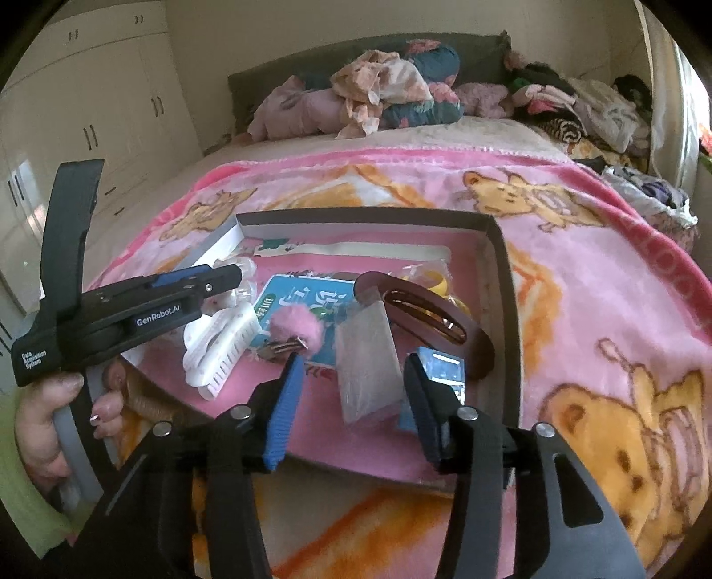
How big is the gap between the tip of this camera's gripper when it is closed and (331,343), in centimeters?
6.2

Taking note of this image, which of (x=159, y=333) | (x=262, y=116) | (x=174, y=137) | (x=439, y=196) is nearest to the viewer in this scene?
(x=159, y=333)

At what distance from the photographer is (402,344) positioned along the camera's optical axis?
0.539ft

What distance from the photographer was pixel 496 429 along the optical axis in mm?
66

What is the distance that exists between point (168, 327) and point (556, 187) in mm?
533

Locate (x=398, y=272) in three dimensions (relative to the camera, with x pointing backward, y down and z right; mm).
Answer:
(-232, -17, 39)

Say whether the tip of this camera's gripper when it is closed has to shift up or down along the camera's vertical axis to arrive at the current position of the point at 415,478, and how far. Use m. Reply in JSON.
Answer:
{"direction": "down", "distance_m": 0.058}

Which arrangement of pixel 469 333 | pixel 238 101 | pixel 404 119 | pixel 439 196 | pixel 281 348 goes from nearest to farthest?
pixel 469 333, pixel 281 348, pixel 439 196, pixel 404 119, pixel 238 101

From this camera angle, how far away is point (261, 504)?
0.109 metres

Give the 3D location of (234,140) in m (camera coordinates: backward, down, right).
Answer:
(-1.574, -1.062, -0.836)

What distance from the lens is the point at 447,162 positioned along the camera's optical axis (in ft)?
1.542

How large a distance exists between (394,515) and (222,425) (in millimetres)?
97

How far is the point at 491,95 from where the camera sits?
1.047m

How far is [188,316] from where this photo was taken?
0.435 feet

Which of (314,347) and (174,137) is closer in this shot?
(314,347)

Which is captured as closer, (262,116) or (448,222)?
(448,222)

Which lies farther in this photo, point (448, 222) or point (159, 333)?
point (448, 222)

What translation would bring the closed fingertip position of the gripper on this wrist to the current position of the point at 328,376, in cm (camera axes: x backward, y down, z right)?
(-4.1, 1.8, -1.7)

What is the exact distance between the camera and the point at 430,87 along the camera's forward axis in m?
0.814

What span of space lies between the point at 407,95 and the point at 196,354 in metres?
1.081

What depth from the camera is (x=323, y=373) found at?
0.565ft

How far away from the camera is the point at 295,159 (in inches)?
23.55

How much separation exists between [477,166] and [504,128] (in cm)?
66.1

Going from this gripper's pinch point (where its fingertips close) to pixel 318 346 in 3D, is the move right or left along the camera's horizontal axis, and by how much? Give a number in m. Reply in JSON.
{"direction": "left", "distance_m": 0.023}

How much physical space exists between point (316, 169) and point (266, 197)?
4.68 inches

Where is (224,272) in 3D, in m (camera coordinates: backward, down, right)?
(-0.182, -0.014, -0.093)

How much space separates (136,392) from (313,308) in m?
0.169
